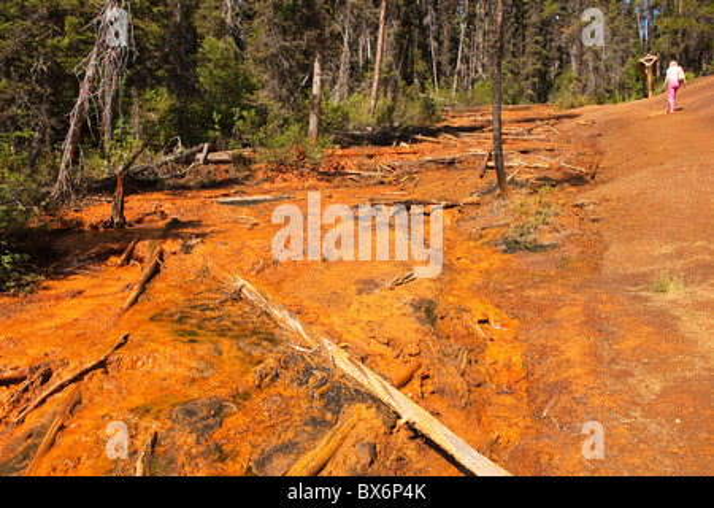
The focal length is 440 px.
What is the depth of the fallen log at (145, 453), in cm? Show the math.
Edges: (154, 430), (142, 476)
True span ≈ 34.8 cm
Span in pixels = √((154 − 142)² + (476 − 430)²) = 48 px
Distance = focal length × true span ÷ span in pixels = 440 × 34.8 ÷ 48 = 319.0 cm
